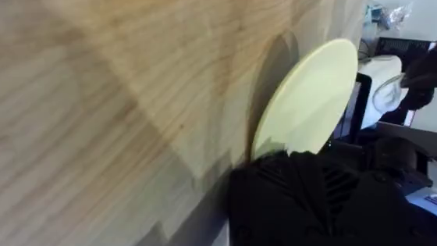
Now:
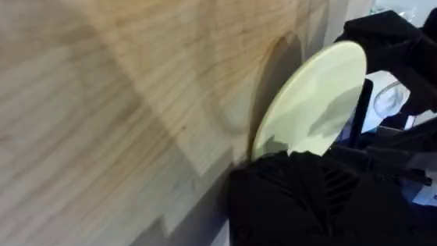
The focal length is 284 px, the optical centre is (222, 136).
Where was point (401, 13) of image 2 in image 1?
[397, 9]
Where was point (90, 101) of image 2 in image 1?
[88, 100]
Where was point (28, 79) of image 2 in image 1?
[25, 79]
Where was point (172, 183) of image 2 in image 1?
[172, 181]
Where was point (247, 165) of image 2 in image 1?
[247, 165]
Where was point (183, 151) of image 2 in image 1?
[182, 150]
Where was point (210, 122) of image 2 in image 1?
[208, 120]
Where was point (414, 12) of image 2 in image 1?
[411, 7]
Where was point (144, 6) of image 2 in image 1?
[139, 5]
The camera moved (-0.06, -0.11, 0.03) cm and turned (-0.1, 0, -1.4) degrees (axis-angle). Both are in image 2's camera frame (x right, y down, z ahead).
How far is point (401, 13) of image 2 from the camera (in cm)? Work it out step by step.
Same point in image 1: (397, 9)
Lens distortion: small
With the camera's turn undone = (397, 9) rotated by (0.1, 0, 1.4) degrees = (400, 13)
Parallax in x = 400 − 401 = -1 px, too small to triangulate
Estimated depth ≈ 199.2 cm
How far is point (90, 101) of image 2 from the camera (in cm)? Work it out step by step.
Same point in image 1: (88, 100)
Lens distortion: small
With the camera's turn undone = (88, 100) rotated by (0.1, 0, 1.4) degrees = (89, 96)
Parallax in y = 96 − 101 = -5 px, too small to triangulate
Estimated depth ≈ 6.8 cm
